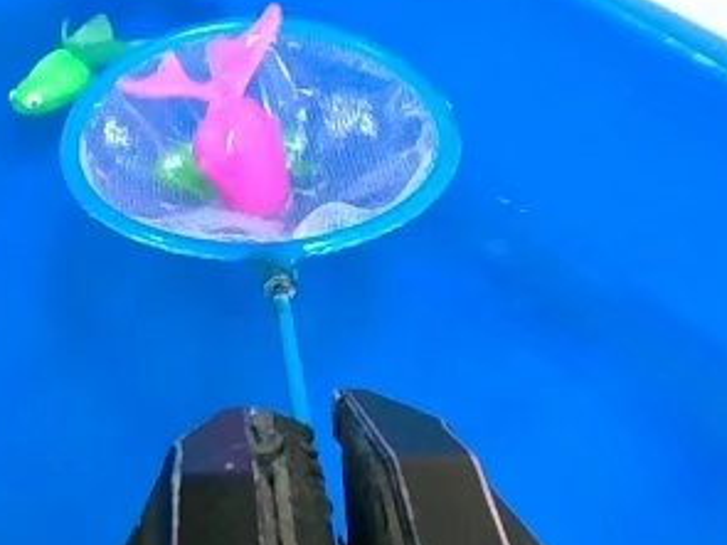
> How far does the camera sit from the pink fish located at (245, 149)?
18.7 centimeters
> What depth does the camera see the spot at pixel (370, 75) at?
18.9 centimeters
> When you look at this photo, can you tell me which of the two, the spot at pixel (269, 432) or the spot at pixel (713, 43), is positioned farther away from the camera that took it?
the spot at pixel (713, 43)
